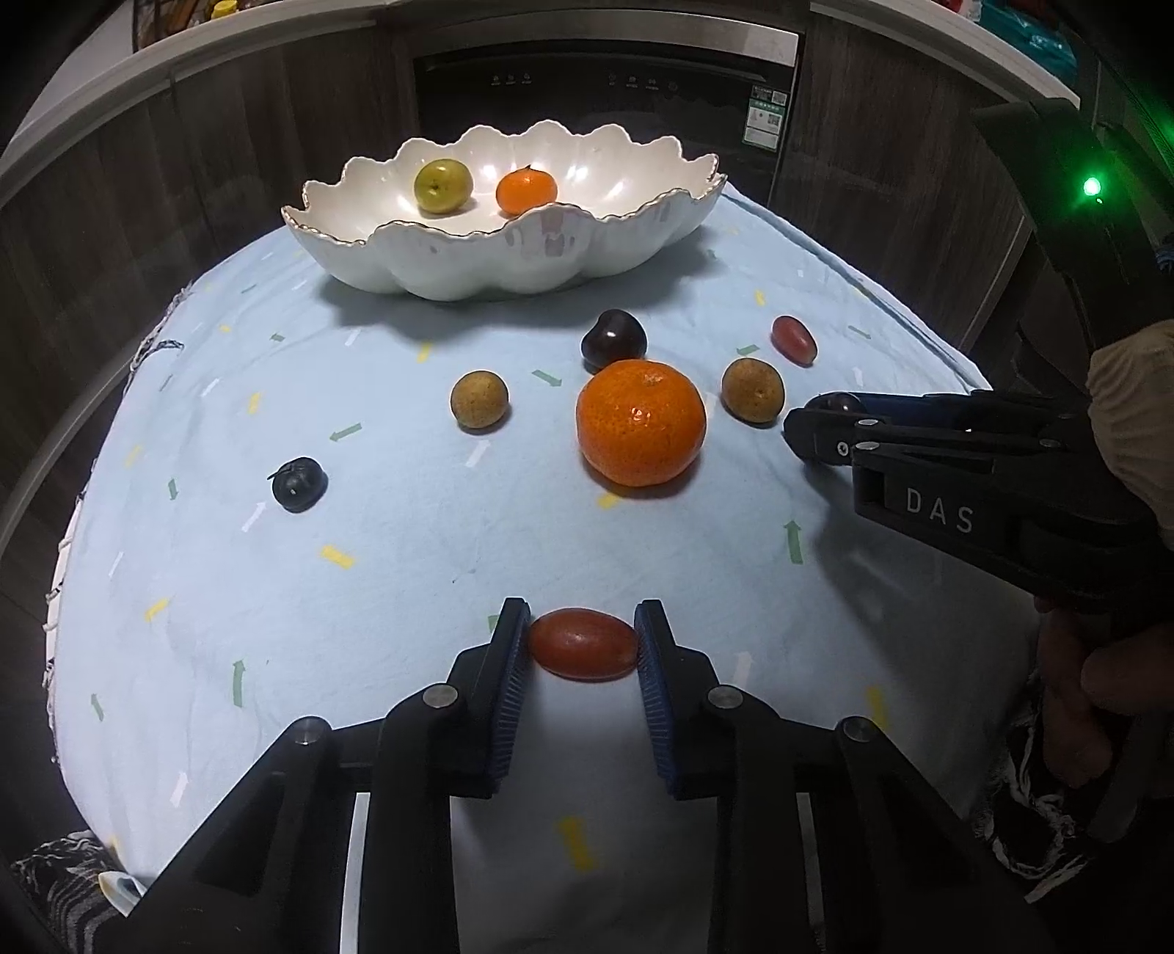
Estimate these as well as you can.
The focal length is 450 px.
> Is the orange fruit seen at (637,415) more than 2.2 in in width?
No.
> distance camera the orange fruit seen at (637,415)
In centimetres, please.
13.3 cm or so.
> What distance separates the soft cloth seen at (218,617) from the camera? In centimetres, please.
It's 11.8 cm away.
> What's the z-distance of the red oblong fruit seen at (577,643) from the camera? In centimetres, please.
10.9 cm.
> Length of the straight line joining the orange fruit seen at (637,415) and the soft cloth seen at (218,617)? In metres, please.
Best guess: 0.162 m.
